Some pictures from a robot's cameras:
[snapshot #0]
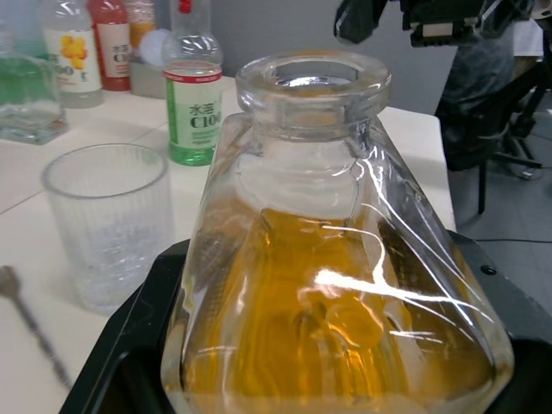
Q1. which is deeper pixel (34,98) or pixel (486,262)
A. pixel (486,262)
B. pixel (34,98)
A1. B. pixel (34,98)

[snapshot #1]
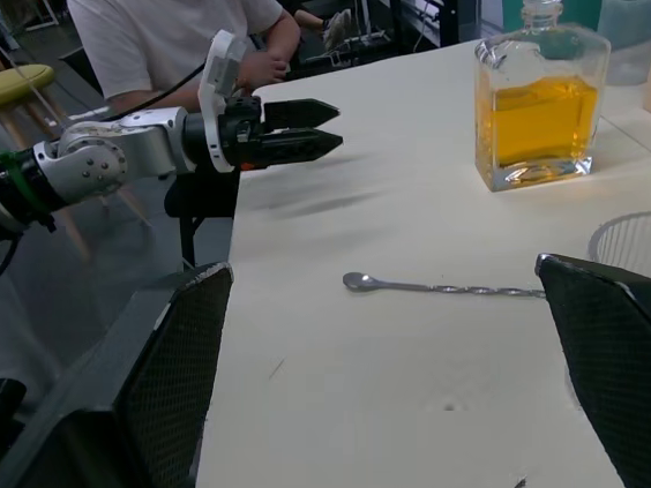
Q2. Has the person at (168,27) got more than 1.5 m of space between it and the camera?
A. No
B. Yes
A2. A. No

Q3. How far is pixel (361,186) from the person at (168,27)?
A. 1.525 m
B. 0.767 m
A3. B. 0.767 m

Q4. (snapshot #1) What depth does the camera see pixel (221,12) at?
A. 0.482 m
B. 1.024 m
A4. B. 1.024 m

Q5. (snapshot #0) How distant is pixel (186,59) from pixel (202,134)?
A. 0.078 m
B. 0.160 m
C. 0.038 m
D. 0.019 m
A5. A. 0.078 m

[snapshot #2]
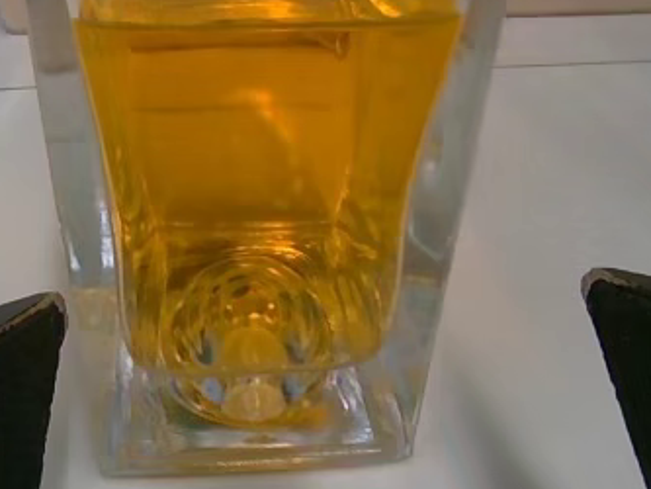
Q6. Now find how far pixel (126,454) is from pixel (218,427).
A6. 0.016 m

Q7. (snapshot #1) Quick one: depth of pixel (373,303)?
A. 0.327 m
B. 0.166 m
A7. A. 0.327 m

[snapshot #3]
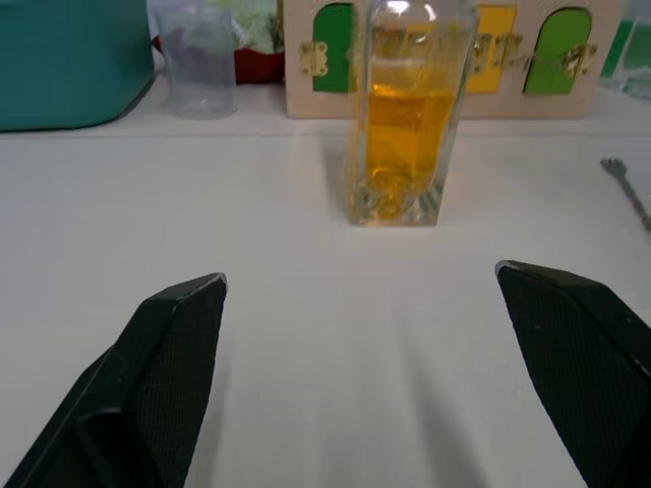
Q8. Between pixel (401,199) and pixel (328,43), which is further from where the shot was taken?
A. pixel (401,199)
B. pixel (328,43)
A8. B. pixel (328,43)

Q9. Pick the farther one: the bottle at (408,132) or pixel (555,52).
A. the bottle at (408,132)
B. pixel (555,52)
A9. B. pixel (555,52)

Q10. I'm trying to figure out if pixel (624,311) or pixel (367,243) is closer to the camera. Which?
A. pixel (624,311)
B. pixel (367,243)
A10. A. pixel (624,311)

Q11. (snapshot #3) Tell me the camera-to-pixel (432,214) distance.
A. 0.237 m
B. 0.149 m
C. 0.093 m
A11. A. 0.237 m

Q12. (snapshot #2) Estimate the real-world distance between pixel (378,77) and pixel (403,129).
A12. 0.011 m

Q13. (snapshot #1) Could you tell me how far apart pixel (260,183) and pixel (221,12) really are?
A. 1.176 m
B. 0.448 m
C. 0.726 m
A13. C. 0.726 m

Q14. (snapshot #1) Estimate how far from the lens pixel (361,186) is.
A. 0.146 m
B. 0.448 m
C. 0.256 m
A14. B. 0.448 m

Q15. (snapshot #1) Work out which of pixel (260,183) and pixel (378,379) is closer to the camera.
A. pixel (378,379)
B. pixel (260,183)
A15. A. pixel (378,379)

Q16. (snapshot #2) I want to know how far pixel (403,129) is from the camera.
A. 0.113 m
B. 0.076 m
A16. A. 0.113 m

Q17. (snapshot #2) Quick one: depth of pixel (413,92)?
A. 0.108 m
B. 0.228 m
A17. A. 0.108 m

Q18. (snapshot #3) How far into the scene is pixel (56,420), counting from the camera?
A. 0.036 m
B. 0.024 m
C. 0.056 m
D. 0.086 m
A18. C. 0.056 m

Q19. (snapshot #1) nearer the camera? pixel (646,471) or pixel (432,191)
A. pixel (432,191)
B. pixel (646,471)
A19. B. pixel (646,471)

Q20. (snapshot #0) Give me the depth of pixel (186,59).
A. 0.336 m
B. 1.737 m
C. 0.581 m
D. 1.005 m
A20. A. 0.336 m

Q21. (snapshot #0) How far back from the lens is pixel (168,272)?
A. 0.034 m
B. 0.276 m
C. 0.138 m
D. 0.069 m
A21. D. 0.069 m

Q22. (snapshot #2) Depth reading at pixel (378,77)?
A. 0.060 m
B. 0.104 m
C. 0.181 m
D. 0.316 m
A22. B. 0.104 m

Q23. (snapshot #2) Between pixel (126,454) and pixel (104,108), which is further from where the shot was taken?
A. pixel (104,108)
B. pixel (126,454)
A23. B. pixel (126,454)

